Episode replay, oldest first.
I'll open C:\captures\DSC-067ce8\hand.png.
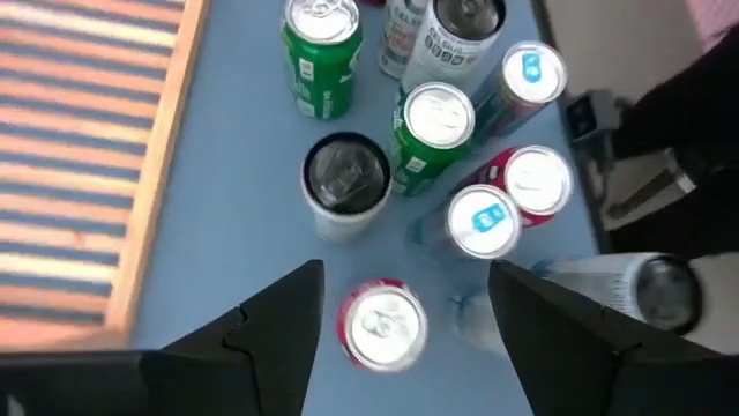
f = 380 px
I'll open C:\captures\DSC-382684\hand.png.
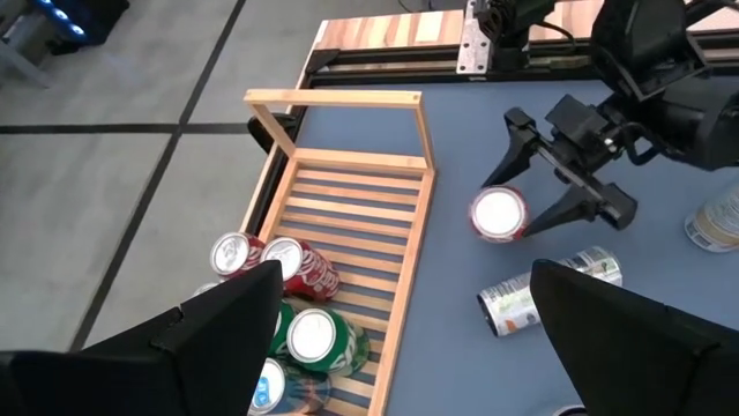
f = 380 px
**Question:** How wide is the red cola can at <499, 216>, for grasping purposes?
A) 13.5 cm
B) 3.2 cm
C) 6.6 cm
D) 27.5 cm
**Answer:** C) 6.6 cm

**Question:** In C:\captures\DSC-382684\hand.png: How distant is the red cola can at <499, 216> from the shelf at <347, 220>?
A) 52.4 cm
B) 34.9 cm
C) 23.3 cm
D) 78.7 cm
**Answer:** C) 23.3 cm

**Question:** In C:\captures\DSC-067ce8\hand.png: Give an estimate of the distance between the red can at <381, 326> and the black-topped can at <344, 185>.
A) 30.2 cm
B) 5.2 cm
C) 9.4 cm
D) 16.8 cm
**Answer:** C) 9.4 cm

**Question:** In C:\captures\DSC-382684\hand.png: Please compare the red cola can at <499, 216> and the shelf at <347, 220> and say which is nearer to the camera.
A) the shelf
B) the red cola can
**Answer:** B) the red cola can

